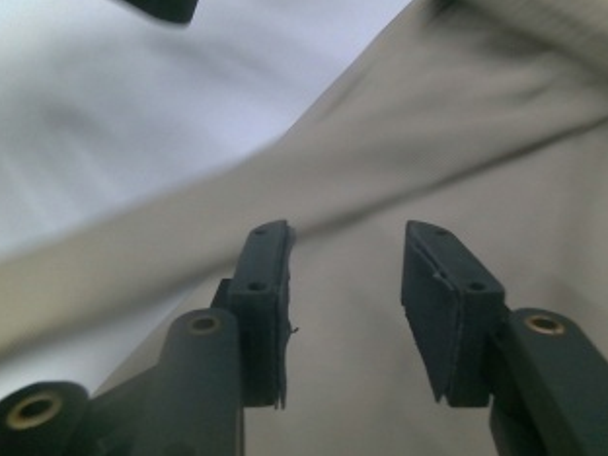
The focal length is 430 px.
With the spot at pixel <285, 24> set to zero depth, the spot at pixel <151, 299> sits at -66 mm.
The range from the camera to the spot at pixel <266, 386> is 70 mm.
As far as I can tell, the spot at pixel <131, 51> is 246 mm from the camera.
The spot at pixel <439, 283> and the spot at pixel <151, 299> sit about 121 mm from each other.
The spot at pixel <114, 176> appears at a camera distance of 198 mm.
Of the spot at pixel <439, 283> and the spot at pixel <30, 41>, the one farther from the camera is the spot at pixel <30, 41>.
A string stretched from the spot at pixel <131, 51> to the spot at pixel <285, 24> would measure 92 mm.
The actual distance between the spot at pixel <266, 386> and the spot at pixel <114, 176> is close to 160 mm.
